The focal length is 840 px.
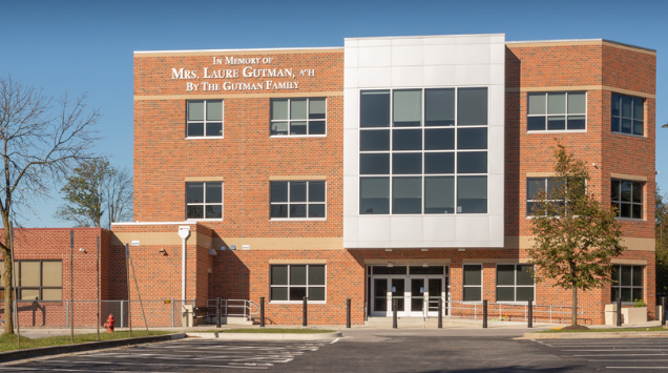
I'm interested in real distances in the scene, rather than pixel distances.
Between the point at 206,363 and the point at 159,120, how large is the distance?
23.4 metres

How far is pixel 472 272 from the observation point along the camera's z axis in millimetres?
38737

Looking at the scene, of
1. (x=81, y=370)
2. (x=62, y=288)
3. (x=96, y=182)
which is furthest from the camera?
(x=96, y=182)

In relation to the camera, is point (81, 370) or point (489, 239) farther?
point (489, 239)

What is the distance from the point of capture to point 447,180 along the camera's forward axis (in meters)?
37.8

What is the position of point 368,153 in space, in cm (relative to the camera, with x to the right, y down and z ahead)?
(152, -146, 3823)

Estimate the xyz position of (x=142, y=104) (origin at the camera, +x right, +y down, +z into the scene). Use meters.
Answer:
(-9.09, -3.89, 39.75)

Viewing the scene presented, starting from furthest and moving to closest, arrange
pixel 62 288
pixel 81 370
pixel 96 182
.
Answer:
pixel 96 182 > pixel 62 288 > pixel 81 370

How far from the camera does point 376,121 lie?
126 feet

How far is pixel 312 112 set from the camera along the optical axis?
1553 inches

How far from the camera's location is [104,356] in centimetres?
1896

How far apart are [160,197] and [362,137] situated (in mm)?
9970

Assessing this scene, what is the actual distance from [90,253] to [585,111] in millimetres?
22708

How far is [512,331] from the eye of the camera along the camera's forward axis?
3152cm

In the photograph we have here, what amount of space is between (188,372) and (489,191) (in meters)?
23.8

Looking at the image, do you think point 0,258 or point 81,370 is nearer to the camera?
point 81,370

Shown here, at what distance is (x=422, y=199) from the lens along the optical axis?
124 ft

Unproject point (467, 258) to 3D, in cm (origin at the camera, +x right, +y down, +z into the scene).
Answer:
(606, 329, 3865)

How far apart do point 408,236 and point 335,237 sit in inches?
134

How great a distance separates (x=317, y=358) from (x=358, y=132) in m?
19.9

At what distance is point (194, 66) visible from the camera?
39.6 m

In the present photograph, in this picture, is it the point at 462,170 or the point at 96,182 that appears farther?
the point at 96,182

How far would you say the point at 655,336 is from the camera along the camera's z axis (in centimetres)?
2692
